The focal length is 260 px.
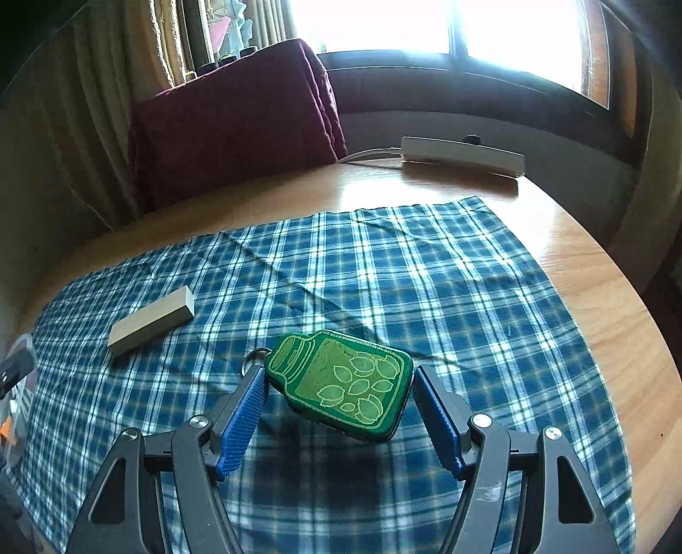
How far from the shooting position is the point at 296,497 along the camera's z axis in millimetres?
98

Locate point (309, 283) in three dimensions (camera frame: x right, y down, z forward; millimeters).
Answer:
(-25, -11, 194)

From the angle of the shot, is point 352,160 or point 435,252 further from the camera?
point 352,160

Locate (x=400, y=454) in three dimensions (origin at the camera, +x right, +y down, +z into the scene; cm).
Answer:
(2.8, 7.6, 10.9)

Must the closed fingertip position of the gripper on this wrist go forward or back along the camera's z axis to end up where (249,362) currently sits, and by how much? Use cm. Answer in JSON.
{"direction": "forward", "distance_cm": 2.4}

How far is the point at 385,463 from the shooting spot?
0.351 ft

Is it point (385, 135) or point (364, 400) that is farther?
point (385, 135)

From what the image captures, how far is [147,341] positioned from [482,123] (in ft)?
2.466

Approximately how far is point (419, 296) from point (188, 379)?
167mm

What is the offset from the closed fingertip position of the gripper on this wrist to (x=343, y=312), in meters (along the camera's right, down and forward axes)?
(0.000, -0.028, 0.042)

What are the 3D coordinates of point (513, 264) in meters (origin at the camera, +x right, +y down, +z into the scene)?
(0.138, -0.027, 0.177)

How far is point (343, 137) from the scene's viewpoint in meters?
0.395

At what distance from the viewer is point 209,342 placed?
0.166 metres

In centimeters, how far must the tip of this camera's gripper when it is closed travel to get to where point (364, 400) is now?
3.1

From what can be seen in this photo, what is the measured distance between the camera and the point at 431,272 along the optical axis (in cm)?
18.7

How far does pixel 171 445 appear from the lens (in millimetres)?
56

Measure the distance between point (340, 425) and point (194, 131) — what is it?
51.7 cm

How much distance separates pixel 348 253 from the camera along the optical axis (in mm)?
217

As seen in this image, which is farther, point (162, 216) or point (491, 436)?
point (162, 216)

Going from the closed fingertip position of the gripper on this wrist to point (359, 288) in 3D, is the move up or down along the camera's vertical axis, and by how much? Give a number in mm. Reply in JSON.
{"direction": "up", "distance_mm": 44}

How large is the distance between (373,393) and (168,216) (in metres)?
0.434

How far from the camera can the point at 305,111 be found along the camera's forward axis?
33.0cm

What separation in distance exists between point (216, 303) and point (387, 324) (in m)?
0.134

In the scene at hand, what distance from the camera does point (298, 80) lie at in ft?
0.967

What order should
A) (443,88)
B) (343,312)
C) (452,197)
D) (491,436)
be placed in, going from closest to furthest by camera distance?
(491,436), (343,312), (452,197), (443,88)

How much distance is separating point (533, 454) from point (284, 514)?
110 millimetres

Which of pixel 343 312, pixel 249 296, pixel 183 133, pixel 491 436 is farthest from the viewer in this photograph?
pixel 183 133
